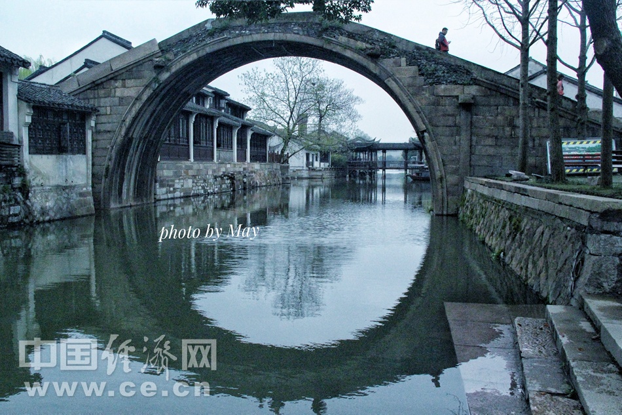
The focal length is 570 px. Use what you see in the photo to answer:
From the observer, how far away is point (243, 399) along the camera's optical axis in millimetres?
4461

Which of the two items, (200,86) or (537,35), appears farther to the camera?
(200,86)

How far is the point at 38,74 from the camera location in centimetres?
3127

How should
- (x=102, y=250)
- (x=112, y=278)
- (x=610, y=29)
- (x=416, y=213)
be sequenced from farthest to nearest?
(x=416, y=213)
(x=102, y=250)
(x=112, y=278)
(x=610, y=29)

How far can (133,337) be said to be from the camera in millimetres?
5879

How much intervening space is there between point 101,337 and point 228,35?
15.1 metres

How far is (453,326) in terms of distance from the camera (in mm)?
6105

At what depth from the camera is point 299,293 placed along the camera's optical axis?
25.8 ft

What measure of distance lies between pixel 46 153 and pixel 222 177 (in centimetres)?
1568

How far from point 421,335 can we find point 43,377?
11.8 feet

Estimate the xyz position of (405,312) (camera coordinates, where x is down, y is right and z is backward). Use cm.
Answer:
(127, 114, -692)

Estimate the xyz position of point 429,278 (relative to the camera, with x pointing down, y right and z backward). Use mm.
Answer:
(1099, 1847, -8891)

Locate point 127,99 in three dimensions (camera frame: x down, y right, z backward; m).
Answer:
(-3.75, -6.38, -19.88)

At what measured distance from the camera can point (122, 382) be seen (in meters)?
4.73

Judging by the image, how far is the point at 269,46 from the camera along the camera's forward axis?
19.7m

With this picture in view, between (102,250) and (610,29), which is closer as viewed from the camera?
(610,29)

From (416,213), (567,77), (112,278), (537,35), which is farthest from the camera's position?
(567,77)

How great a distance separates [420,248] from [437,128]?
272 inches

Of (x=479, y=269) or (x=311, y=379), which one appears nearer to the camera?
(x=311, y=379)

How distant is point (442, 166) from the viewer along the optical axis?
1777 centimetres

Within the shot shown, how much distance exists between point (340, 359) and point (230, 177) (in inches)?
1138

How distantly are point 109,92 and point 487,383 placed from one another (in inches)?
725

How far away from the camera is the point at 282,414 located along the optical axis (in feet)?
13.9
